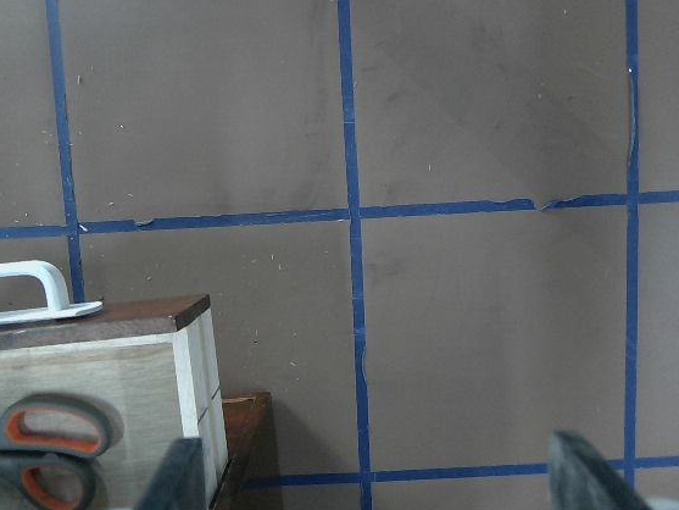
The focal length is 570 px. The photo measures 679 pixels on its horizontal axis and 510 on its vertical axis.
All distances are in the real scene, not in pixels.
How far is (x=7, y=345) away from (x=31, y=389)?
42 millimetres

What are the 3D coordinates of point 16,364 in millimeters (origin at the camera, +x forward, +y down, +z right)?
(347, 68, -200)

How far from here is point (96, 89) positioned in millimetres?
471

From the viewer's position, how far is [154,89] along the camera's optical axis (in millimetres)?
472

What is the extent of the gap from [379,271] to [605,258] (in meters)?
0.195

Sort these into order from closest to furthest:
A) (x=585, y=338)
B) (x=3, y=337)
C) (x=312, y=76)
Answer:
(x=3, y=337) → (x=312, y=76) → (x=585, y=338)

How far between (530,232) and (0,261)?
1.514 ft

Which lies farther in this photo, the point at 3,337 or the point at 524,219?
the point at 524,219

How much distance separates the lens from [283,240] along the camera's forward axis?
489mm

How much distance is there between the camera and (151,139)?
47.7cm

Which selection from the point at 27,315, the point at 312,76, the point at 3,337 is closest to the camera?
the point at 3,337

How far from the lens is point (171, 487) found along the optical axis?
0.395 ft

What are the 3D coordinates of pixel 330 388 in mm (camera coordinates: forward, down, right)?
(506, 119, -8)

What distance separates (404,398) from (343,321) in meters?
0.088

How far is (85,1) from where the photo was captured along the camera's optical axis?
1.516 ft

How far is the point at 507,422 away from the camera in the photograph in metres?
0.511

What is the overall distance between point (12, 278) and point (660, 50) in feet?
1.923

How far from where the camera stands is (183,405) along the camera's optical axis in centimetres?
32.5

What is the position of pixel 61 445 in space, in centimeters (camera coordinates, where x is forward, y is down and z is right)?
(34.9, 11.8, -17.2)

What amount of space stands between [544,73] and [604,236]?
0.484 feet

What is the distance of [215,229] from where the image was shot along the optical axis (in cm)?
48.7

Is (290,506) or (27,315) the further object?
(290,506)

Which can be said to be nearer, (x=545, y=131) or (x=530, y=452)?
(x=545, y=131)
